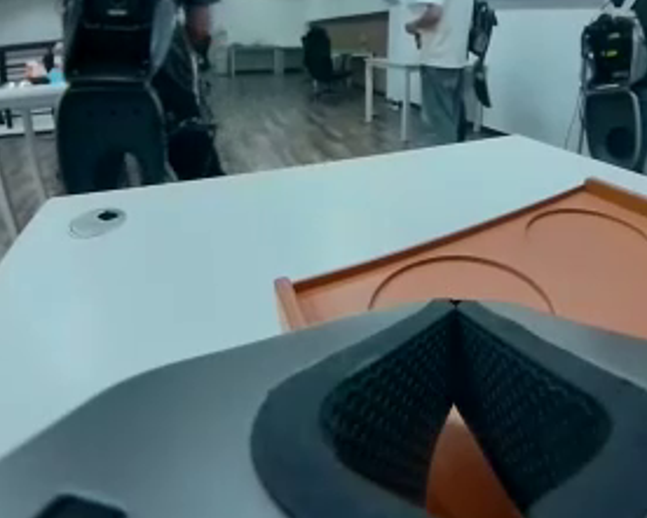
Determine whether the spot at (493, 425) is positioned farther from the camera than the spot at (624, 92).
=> nope
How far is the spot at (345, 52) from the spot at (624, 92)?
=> 4.49 meters
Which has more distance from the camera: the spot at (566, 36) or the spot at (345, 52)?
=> the spot at (345, 52)
